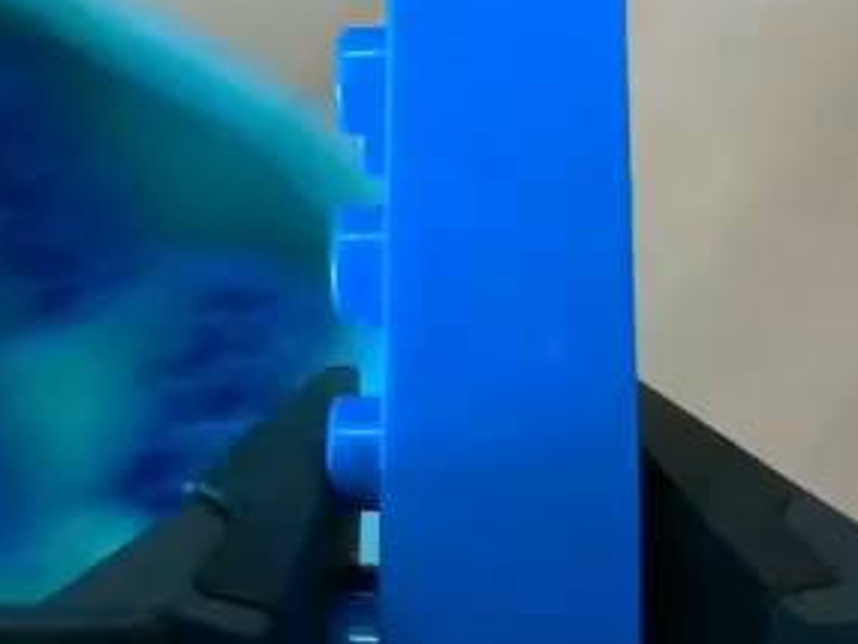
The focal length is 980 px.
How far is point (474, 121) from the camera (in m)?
0.077
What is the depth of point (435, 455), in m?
0.073
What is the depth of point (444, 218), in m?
0.076
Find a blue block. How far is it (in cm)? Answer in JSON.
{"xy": [504, 275], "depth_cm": 7.5}
